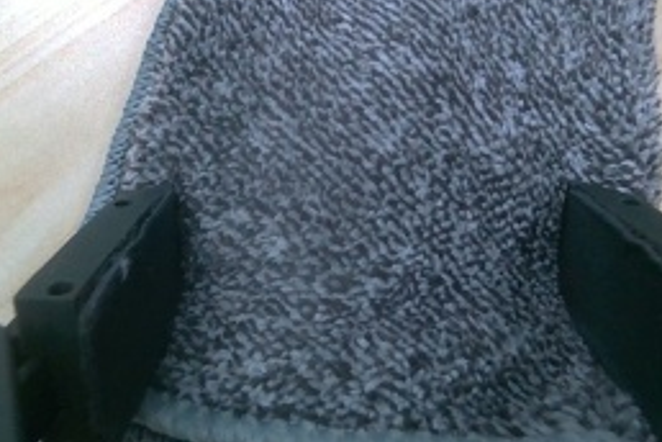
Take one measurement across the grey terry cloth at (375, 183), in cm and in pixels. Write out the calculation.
True size ≈ 10.1 cm
Opposite edges: (101, 183), (660, 183)
Size in the image = 660 − 101 = 559 px
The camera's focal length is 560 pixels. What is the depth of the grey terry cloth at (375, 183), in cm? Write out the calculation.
Depth = focal length × true size ÷ size in the image = 560 × 10.1 ÷ 559 = 10.1 cm
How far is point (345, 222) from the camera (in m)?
0.095
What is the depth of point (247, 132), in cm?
10.3
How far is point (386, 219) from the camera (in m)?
0.095
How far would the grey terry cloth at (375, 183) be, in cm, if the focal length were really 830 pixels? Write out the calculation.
Depth = focal length × true size ÷ size in the image = 830 × 10.1 ÷ 559 = 15.0 cm
